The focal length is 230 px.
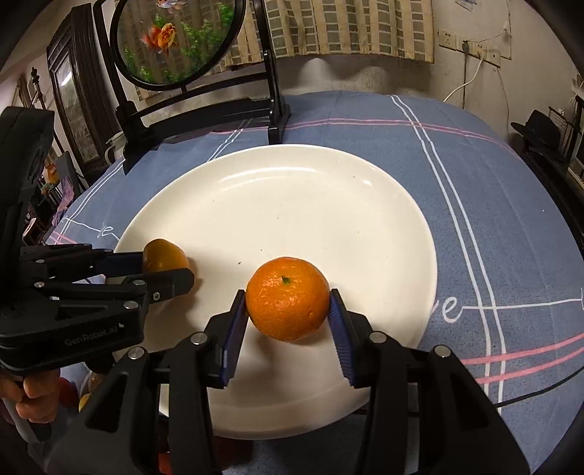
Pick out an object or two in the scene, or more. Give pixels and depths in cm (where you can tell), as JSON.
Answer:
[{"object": "mandarin", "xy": [287, 298], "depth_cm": 9.8}, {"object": "round goldfish panel", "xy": [175, 40]}, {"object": "black stand", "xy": [204, 110], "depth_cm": 35.1}]

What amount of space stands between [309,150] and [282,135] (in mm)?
129

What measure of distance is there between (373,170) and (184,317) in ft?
0.635

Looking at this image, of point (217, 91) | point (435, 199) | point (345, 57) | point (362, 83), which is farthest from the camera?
point (217, 91)

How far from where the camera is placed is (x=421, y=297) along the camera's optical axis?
0.345 ft

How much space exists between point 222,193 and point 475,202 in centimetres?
26.5

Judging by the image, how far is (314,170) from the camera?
0.217 metres

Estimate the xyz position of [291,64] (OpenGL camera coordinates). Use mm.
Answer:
(10, 745, -751)

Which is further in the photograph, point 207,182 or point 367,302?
point 207,182

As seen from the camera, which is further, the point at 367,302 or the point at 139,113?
the point at 139,113

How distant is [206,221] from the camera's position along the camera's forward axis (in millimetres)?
208

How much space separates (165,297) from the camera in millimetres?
120

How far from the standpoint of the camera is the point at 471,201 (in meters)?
0.167

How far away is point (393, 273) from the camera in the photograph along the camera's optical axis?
0.136 meters

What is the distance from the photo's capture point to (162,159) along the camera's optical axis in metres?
0.345

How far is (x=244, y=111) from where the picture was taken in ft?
1.126

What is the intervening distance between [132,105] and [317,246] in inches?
20.43

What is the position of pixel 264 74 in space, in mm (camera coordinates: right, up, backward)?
(-39, 262, -288)
